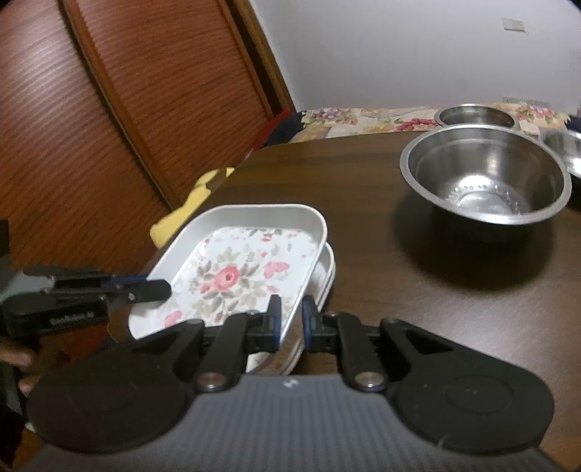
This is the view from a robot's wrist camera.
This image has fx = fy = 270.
Q: How far does point column 412, row 117 lie from the point of view of this shot? Give it in mm.
A: 1088 mm
Q: What's the camera's distance to point column 509, row 238? Give it in mm.
A: 162 mm
Q: If you measured straight from point column 244, row 98 to point column 458, row 240 with a ruler, what would you get? Give it in mm.
A: 1170 mm
